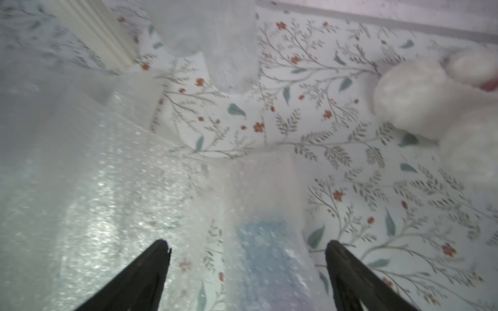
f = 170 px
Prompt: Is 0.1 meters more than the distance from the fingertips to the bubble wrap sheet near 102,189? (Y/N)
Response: N.

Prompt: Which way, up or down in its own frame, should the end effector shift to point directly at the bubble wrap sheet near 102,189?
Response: Down.

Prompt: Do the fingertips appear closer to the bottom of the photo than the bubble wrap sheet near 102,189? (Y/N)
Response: Y.

